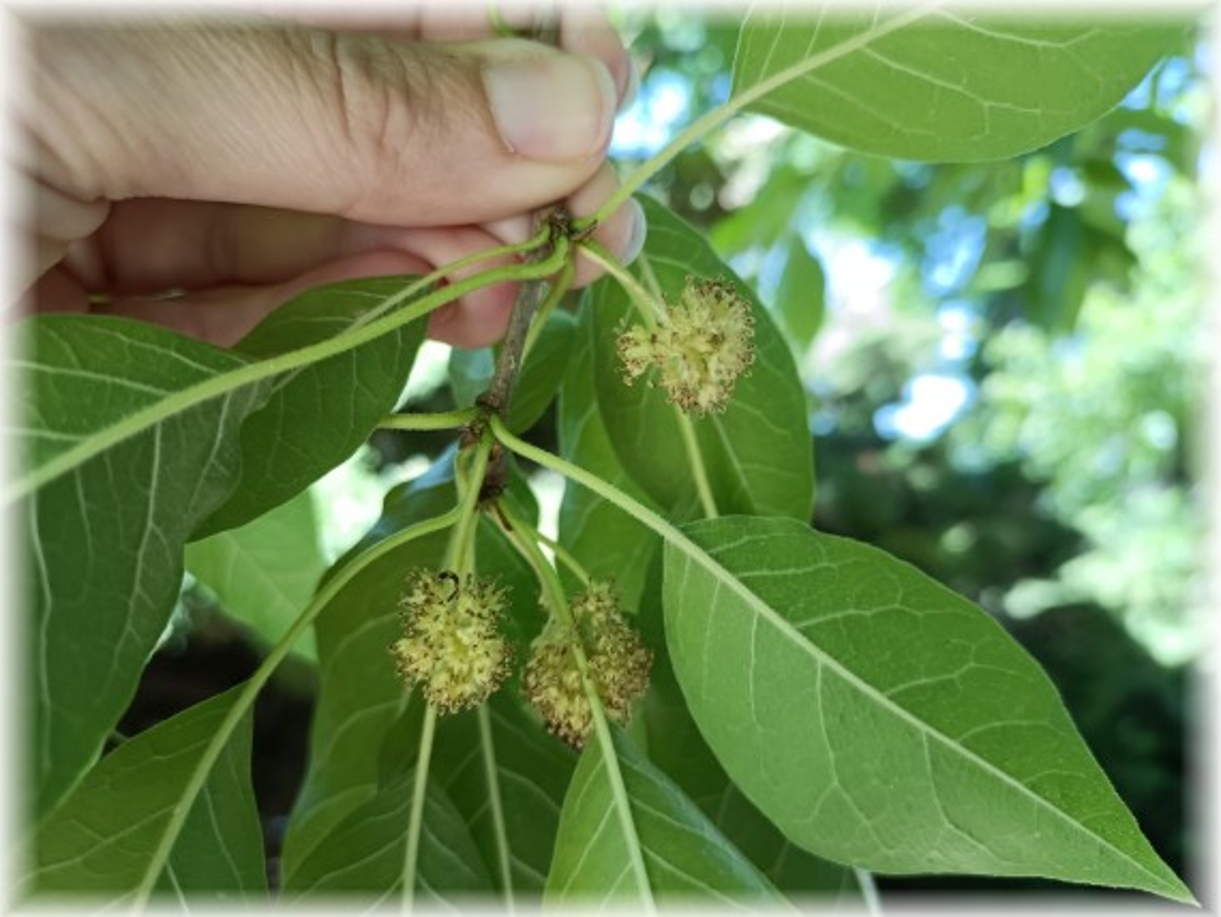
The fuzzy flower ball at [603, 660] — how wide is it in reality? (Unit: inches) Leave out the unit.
0.5
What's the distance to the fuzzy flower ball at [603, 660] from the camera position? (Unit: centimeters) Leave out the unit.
22.6
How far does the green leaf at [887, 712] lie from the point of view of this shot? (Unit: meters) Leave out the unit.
0.206
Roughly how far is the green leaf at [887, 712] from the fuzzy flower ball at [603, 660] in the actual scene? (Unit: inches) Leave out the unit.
1.4
